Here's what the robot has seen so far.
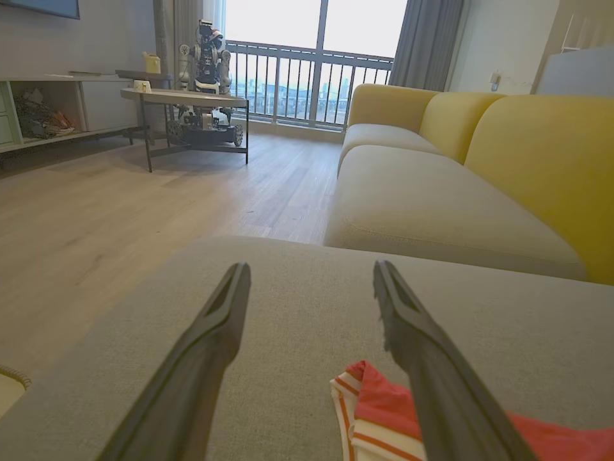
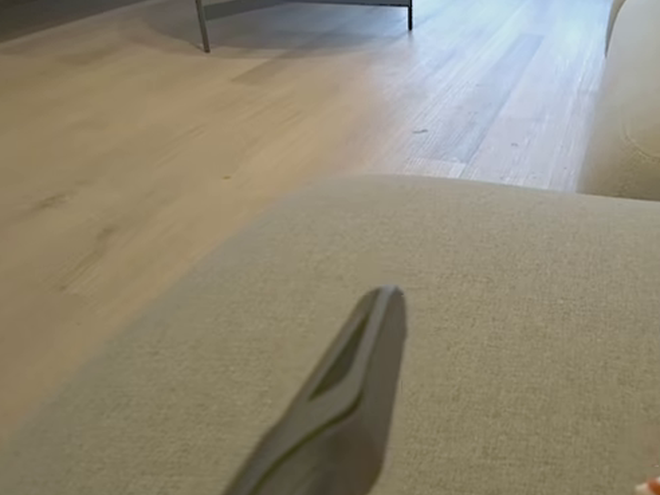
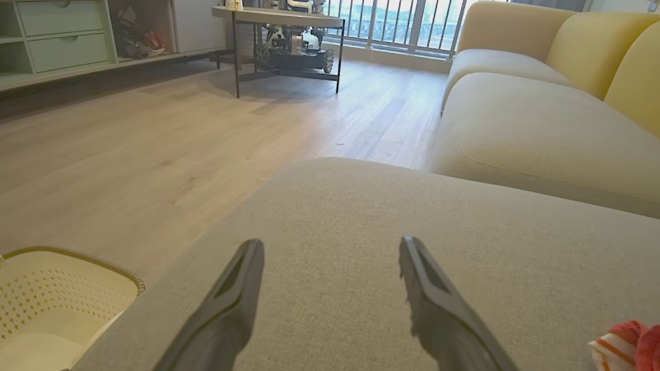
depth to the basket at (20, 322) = 0.64 m
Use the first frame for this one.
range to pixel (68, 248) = 1.12 m
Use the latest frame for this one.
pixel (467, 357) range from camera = 0.07 m
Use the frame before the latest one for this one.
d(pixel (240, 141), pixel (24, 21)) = 1.32 m
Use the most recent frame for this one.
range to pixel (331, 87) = 2.43 m
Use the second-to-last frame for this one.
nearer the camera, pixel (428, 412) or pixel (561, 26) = pixel (428, 412)
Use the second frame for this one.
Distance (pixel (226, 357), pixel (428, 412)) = 0.11 m
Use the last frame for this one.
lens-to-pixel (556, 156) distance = 0.67 m
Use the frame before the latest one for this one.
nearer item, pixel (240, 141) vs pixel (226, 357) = pixel (226, 357)
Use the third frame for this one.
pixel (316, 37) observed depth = 2.77 m
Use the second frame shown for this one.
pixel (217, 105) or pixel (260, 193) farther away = pixel (217, 105)
